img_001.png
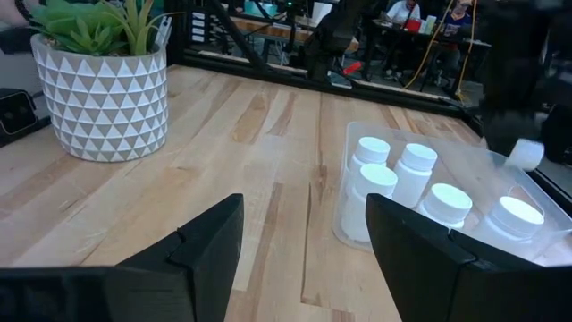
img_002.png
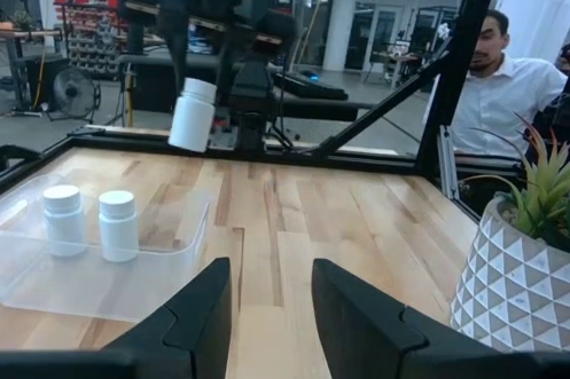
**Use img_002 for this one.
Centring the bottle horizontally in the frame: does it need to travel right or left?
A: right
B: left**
A

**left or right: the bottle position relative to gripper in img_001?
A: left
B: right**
B

